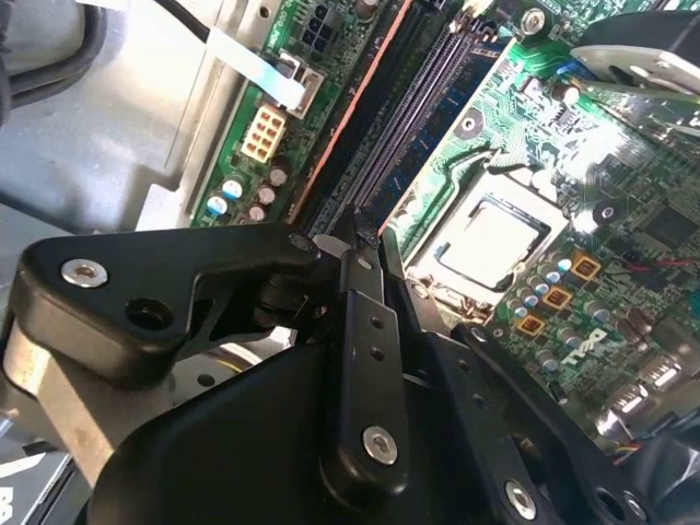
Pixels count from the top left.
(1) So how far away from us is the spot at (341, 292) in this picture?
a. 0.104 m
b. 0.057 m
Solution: a. 0.104 m
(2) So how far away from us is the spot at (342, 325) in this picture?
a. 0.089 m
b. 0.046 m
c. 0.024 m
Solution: a. 0.089 m
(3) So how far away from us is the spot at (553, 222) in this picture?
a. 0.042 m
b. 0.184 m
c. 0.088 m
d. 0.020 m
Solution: b. 0.184 m
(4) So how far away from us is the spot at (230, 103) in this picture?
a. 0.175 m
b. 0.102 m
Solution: a. 0.175 m
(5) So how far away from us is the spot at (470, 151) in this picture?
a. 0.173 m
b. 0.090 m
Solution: a. 0.173 m
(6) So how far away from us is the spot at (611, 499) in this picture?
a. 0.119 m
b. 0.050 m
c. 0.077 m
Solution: c. 0.077 m
